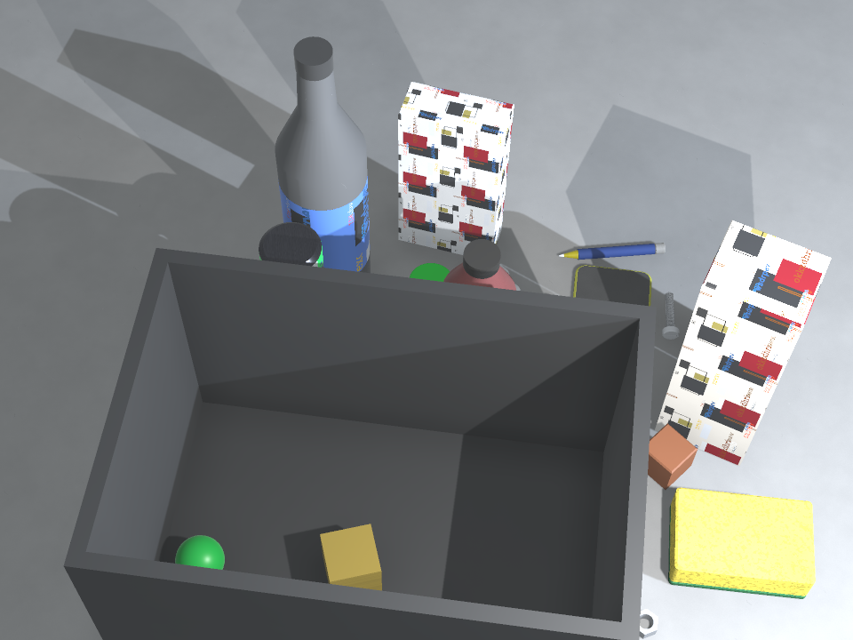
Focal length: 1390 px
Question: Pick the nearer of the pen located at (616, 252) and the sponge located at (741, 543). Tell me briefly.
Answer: The sponge, by the look of it.

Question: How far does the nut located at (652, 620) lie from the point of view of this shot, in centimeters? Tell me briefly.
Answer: The camera is 112.6 cm from the nut located at (652, 620).

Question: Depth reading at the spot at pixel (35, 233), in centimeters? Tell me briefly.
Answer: Roughly 133.2 cm.

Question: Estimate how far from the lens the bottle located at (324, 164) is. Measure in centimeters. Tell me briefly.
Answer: The bottle located at (324, 164) sits about 112.5 cm away.

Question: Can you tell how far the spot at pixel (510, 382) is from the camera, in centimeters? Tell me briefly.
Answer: Close to 113.3 cm.

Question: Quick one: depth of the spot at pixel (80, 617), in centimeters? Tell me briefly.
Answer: About 112.8 cm from the camera.

